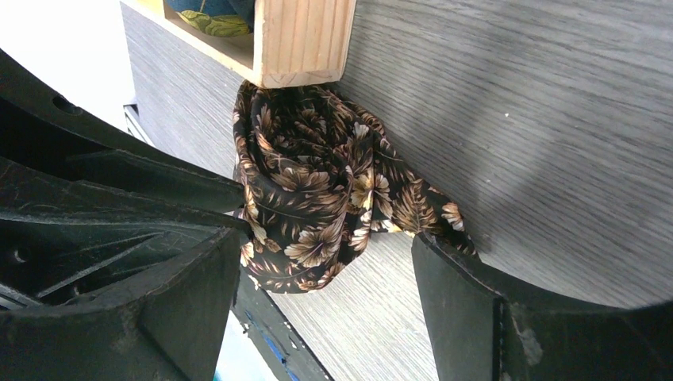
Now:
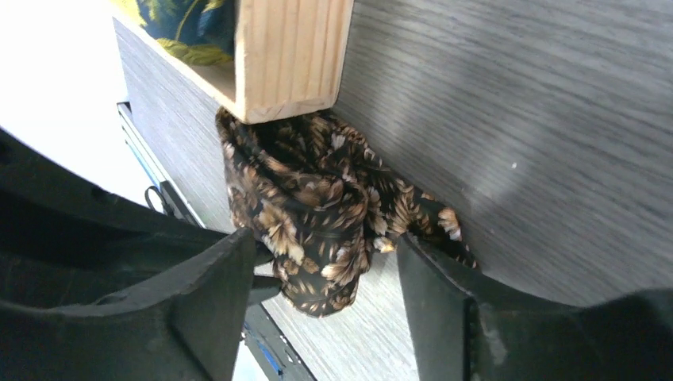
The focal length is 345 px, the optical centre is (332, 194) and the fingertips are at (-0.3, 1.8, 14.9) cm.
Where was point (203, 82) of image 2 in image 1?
[221, 56]
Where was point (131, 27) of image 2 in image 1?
[151, 16]
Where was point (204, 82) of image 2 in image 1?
[222, 55]
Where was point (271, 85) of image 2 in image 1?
[285, 53]
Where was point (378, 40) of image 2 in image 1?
[382, 14]
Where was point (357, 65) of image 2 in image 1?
[363, 39]
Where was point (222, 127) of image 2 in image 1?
[239, 97]
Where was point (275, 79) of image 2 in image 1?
[289, 47]
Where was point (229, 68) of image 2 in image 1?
[246, 40]
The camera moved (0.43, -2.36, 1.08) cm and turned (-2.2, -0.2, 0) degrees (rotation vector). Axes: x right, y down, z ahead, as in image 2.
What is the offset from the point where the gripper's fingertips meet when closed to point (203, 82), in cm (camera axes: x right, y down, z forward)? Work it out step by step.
Same point in image 1: (221, 56)
Lens distortion: small
Without the rotation = (221, 56) rotated by (2.2, 0.2, 0) degrees = (221, 41)
Shift in y = 41 - 82 = -41 px
Pixels from centre = 41 - 194 = -153 px
Depth = (focal length * move down - pixels from centre * move ahead) / shift = (345 * (-2.36) - (-153) * 1.08) / (-41) = (-814.2 - (-165.24)) / (-41) = -648.96 / (-41) = 15.8 cm
Right of the camera = (x - centre x) * depth / focal length = (203 - 332) * 15.8 / 345 = -5.9 cm
Down from the camera = (y - centre y) * depth / focal length = (82 - 194) * 15.8 / 345 = -5.1 cm
Offset = (right, down, depth) - fingertips = (-5.9, -5.1, 15.8) - (-0.3, 1.8, 14.9) = (-5.6, -6.9, 0.9) cm
Between the fingers? no
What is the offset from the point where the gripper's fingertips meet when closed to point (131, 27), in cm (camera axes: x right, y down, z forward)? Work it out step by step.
Same point in image 1: (151, 16)
Lens distortion: small
Without the rotation = (151, 16) rotated by (2.2, 0.2, 0) degrees = (149, -1)
Shift in y = -1 - 27 = -28 px
Pixels from centre = -1 - 194 = -195 px
Depth = (focal length * move down - pixels from centre * move ahead) / shift = (345 * (-2.36) - (-195) * 1.08) / (-28) = (-814.2 - (-210.6)) / (-28) = -603.6 / (-28) = 21.6 cm
Right of the camera ~ -12.8 cm
Down from the camera ~ -10.6 cm
Offset = (right, down, depth) - fingertips = (-12.8, -10.6, 21.6) - (-0.3, 1.8, 14.9) = (-12.5, -12.4, 6.7) cm
Between the fingers? no
